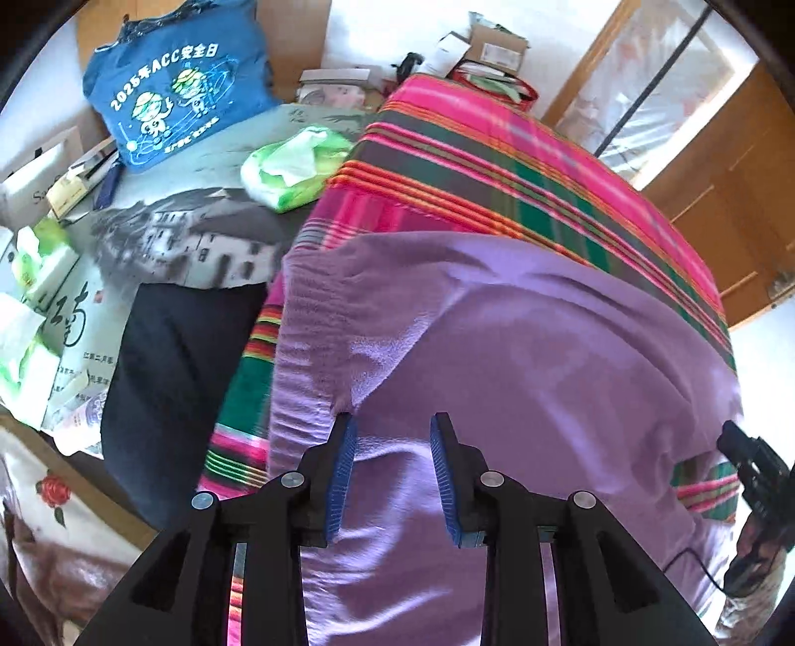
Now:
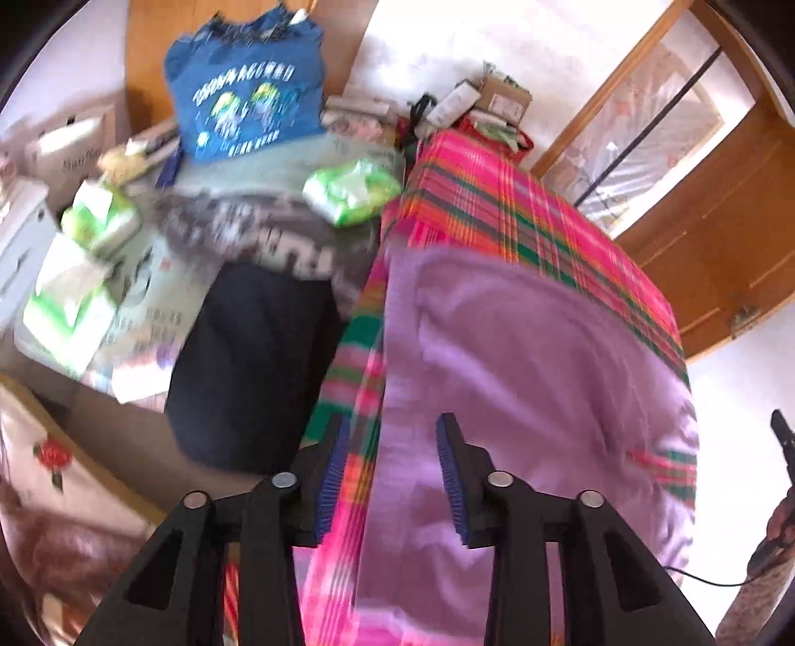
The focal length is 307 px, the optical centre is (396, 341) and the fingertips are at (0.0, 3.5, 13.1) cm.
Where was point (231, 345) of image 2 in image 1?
[148, 382]
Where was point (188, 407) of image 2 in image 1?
[118, 454]
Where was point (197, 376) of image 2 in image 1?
[121, 420]
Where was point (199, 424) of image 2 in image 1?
[130, 469]
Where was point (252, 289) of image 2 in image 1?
[160, 316]
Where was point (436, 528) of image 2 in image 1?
out of view
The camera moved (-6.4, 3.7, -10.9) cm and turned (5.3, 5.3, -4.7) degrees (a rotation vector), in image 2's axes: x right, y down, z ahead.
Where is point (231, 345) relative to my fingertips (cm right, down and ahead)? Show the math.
Match in image 1: (148, 382)
Lens distortion: too large to triangulate
Depth by eye ≈ 27.7 cm
Right of the camera ≈ -16.6 cm
Down from the camera ≈ 0.4 cm
From the fingertips = (right, down, depth) − fingertips = (-16.6, 0.4, 27.7) − (0.0, 3.5, 13.1) = (-16.6, -3.1, 14.6) cm
Between the fingers? no
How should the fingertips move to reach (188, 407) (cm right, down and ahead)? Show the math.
Match in image 1: (118, 454)
Lens distortion: too large to triangulate
Depth by eye ≈ 24.8 cm
Right of the camera ≈ -20.6 cm
Down from the camera ≈ 6.6 cm
From the fingertips = (right, down, depth) − fingertips = (-20.6, 6.6, 24.8) − (0.0, 3.5, 13.1) = (-20.6, 3.1, 11.7) cm
Between the fingers? no
